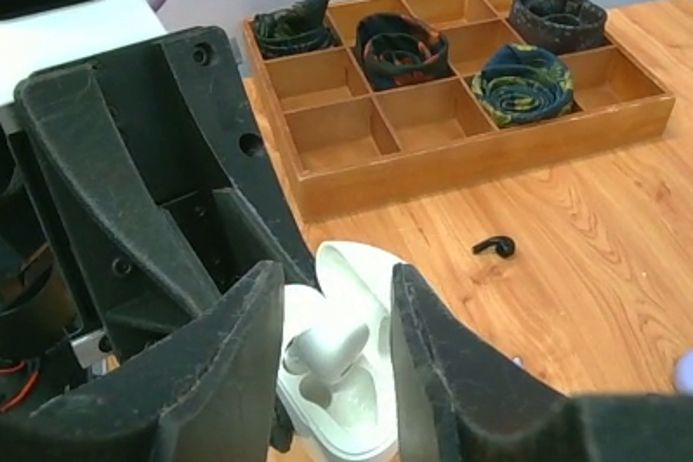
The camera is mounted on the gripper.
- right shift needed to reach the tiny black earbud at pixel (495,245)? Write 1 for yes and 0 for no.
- 1
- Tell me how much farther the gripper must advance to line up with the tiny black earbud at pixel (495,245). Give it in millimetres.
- It's 231 millimetres.
